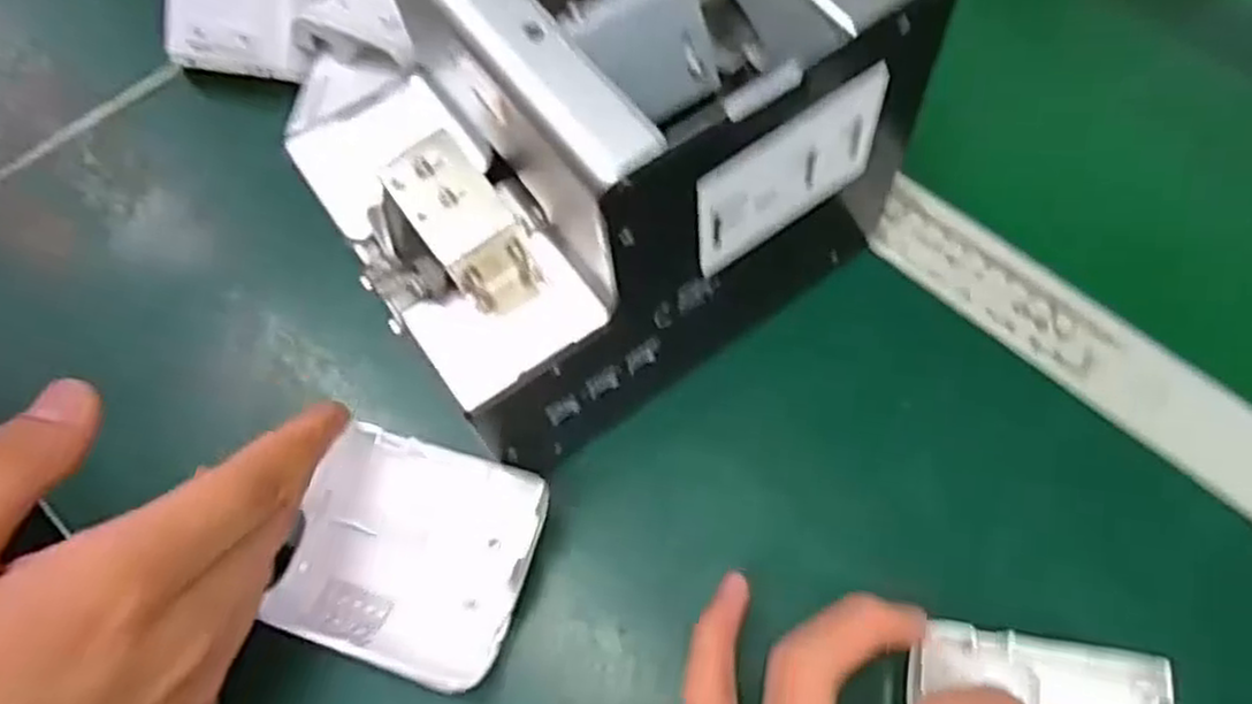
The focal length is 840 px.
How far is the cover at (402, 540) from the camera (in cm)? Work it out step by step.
Opposite edges: (301, 508), (522, 593)
Actual span ≈ 8.1 cm
Apparent span = √((522 - 301)² + (593 - 508)²) = 237 px
Distance from the camera = focal length · actual span / apparent span = 840 · 8.1 / 237 = 28.7 cm
